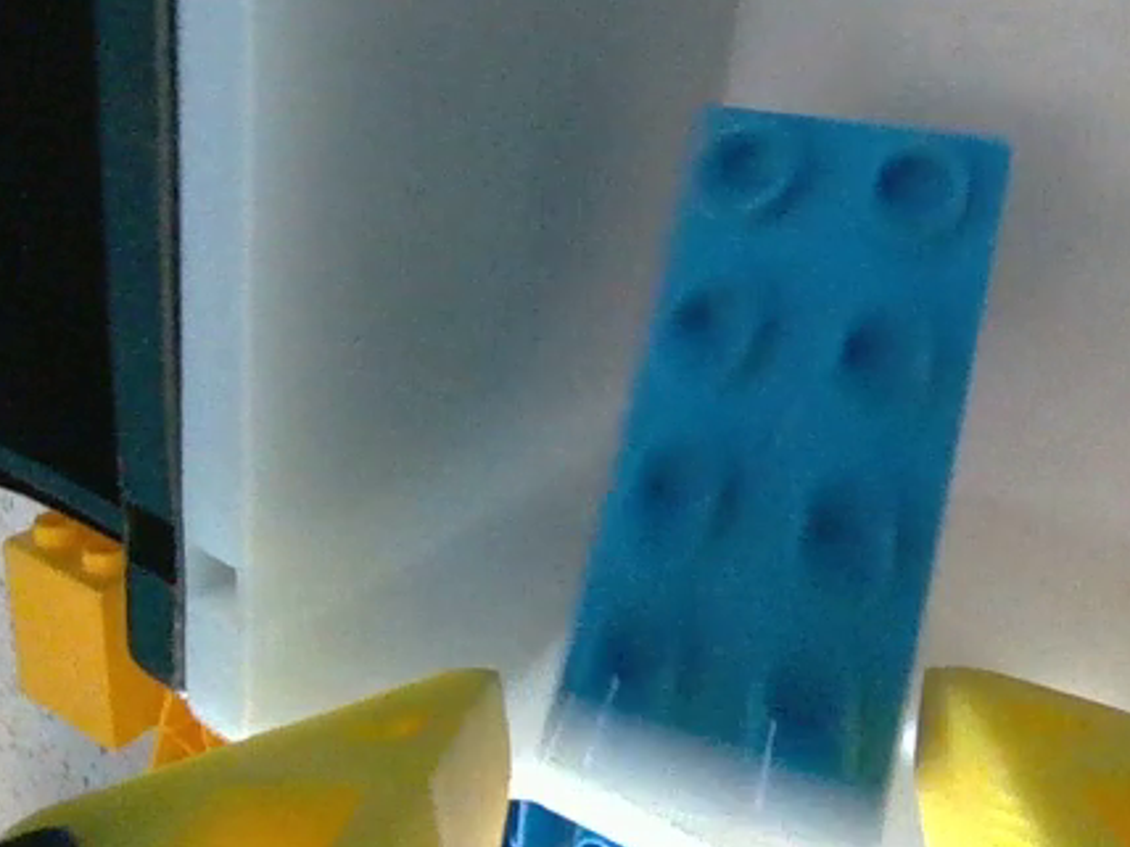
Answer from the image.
I'm curious how wide the blue lego located at (x=759, y=573) is.
Roughly 3.0 centimeters.
Estimate the distance between the camera and the blue lego located at (x=759, y=573).
Roughly 9.8 centimeters.
Okay, and how long is the blue lego located at (x=759, y=573)?
Roughly 6.0 centimeters.
